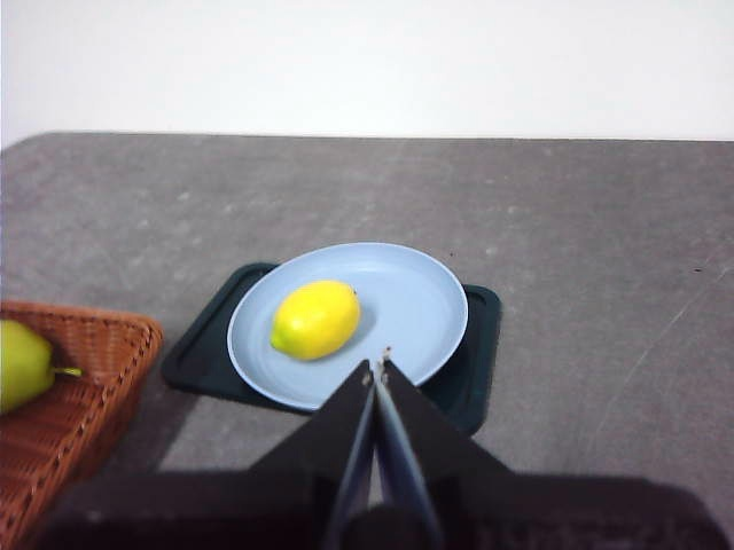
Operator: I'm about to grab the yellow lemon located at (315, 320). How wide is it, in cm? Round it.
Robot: Approximately 6 centimetres
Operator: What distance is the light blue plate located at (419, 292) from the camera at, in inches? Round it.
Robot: Approximately 18 inches
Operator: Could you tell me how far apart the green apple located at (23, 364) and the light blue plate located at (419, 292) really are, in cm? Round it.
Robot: Approximately 32 centimetres
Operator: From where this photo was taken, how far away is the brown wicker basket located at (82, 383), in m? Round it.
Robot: Approximately 0.43 metres
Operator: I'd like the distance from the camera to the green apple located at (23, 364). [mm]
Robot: Approximately 386 millimetres
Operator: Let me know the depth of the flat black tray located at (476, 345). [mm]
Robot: Approximately 424 millimetres
